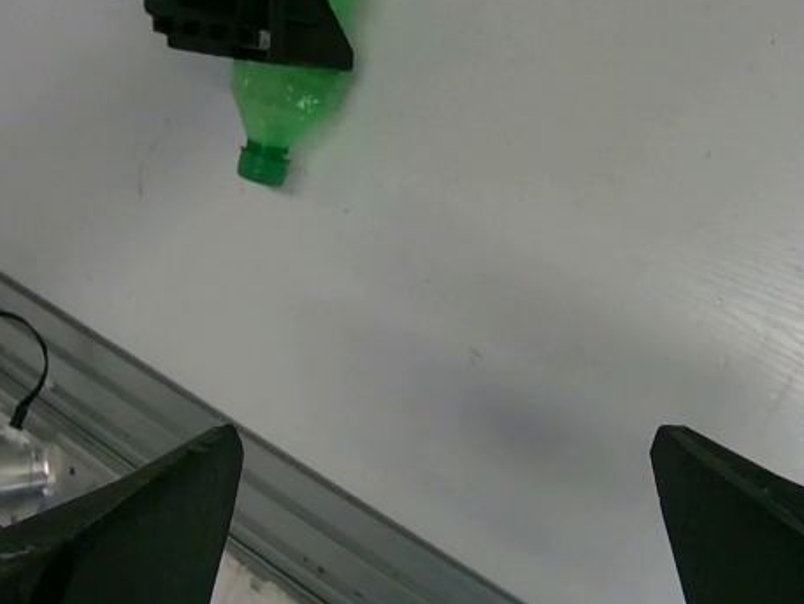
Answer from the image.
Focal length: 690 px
Along the approach direction, how far must the gripper still advance to reach the green bottle in cm? Just the number. -> 30.1
distance left right from fingers to the green bottle in cm? Just the number. Count right as positive. -> -9.6
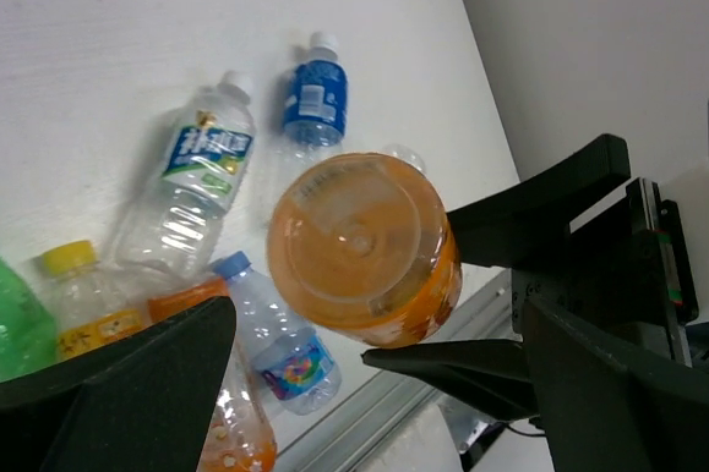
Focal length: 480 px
Along the approach direction, how far must the gripper still advance to reach the blue label seen at x=316, y=99 in cm? Just the number. -> 33.7
distance left right from fingers to the blue label seen at x=316, y=99 in cm? Just the number. Positive means right. -> -7.2
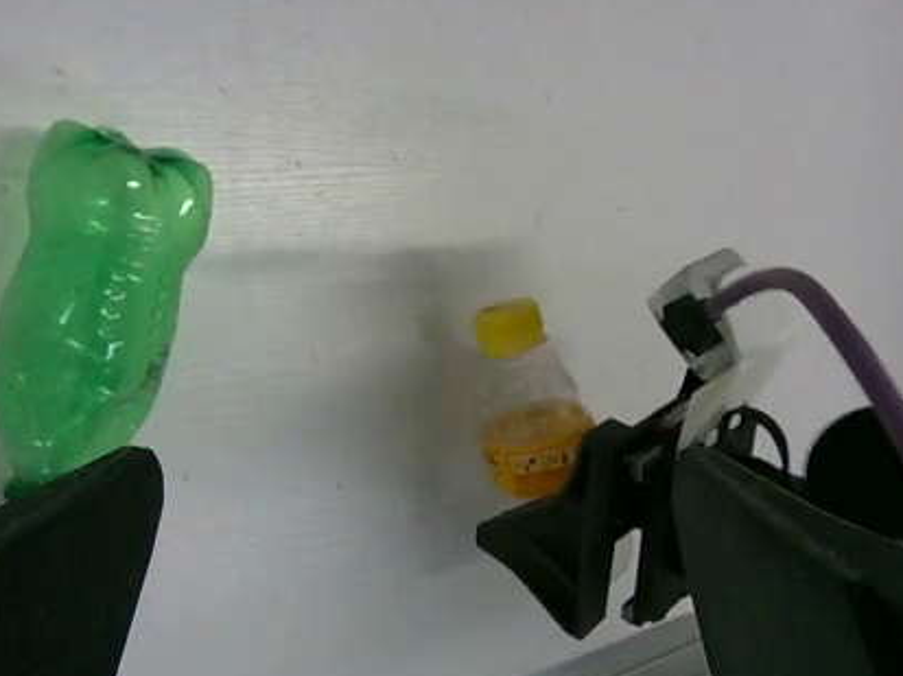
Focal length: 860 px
Along the approach direction, how far must the gripper still advance to reach the green bottle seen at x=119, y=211 in cm? Just the number. -> 14.5
distance left right from fingers to the green bottle in cm? Just the number. Positive means right. -> -10.6
